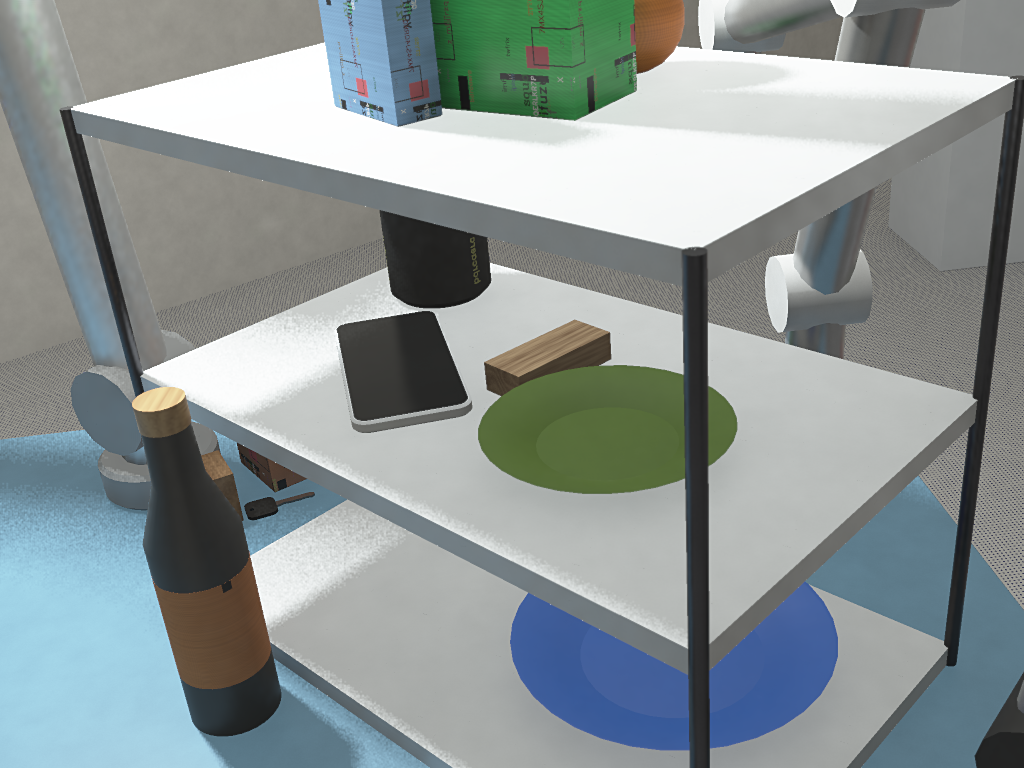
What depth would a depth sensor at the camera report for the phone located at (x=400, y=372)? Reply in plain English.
Roughly 72.4cm.

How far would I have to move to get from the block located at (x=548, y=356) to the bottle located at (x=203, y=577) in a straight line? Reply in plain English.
Best guess: 24.5cm.

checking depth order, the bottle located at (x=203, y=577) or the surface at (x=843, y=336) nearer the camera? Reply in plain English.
Closer: the bottle located at (x=203, y=577)

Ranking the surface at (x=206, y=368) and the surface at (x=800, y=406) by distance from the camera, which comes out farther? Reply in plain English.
The surface at (x=206, y=368) is deeper.

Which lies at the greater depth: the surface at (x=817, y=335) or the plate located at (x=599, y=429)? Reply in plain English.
The surface at (x=817, y=335) sits farther back.

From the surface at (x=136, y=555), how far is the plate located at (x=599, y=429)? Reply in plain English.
Estimated: 46.5cm.

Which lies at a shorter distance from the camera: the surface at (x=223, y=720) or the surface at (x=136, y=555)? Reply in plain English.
I'd say the surface at (x=223, y=720).

